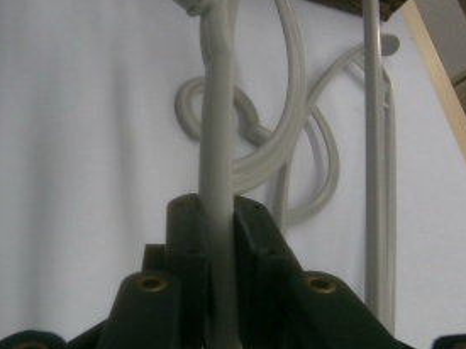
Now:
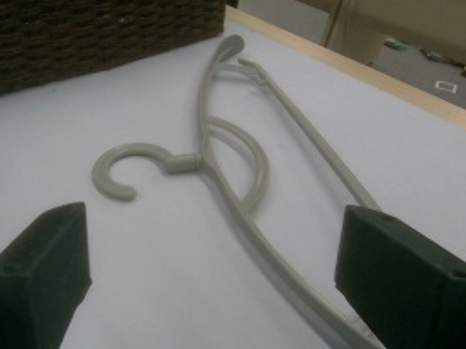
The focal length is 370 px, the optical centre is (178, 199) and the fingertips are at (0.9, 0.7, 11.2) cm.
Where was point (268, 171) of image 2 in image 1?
[328, 198]
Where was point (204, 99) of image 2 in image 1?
[322, 85]
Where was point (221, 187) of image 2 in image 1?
[281, 180]
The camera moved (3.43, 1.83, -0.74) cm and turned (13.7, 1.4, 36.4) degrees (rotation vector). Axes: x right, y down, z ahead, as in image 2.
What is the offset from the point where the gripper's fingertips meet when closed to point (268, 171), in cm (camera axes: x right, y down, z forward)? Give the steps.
Same point in image 1: (328, 198)
Lens distortion: small
Without the rotation = (328, 198) rotated by (-13.7, -1.4, -36.4) degrees = (315, 195)
Disparity in x = 315 - 268 = 47 px
Pixels from centre = 315 - 178 = 137 px
Depth = (focal length * move right - pixels from centre * move ahead) / disparity = (370 * 3.43 - 137 * (-0.74)) / 47 = (1269.1 - (-101.38)) / 47 = 1370.48 / 47 = 29.2 cm
Right of the camera = (x - centre x) * depth / focal length = (268 - 178) * 29.2 / 370 = 7.1 cm
Down from the camera = (y - centre y) * depth / focal length = (171 - 199) * 29.2 / 370 = -2.2 cm
From the fingertips = (right, down, depth) - fingertips = (7.1, -2.2, 29.2) - (0.9, 0.7, 11.2) = (6.2, -2.9, 18.0) cm
If I closed now, would that point be between the fingertips? no
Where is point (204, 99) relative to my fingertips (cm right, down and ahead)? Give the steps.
Same point in image 1: (322, 85)
Lens distortion: small
Without the rotation = (322, 85) rotated by (-13.7, -1.4, -36.4) degrees = (241, 117)
Disparity in x = 241 - 204 = 37 px
Pixels from centre = 241 - 178 = 63 px
Depth = (focal length * move right - pixels from centre * move ahead) / disparity = (370 * 3.43 - 63 * (-0.74)) / 37 = (1269.1 - (-46.62)) / 37 = 1315.72 / 37 = 35.6 cm
Right of the camera ≈ 2.4 cm
Down from the camera ≈ -9.8 cm
From the fingertips = (right, down, depth) - fingertips = (2.4, -9.8, 35.6) - (0.9, 0.7, 11.2) = (1.5, -10.5, 24.4) cm
If I closed now, would that point be between the fingertips? no
